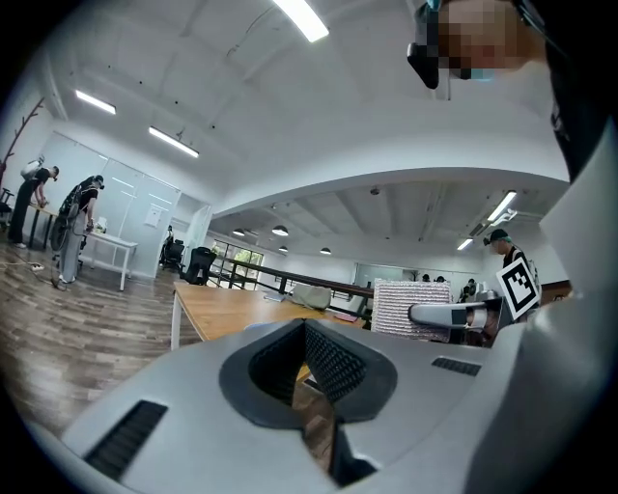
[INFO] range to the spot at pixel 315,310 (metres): 1.1
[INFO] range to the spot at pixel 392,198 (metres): 3.6
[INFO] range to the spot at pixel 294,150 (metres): 2.3
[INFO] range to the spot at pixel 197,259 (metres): 2.3
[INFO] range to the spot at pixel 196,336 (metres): 1.3
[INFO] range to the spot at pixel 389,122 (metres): 1.4
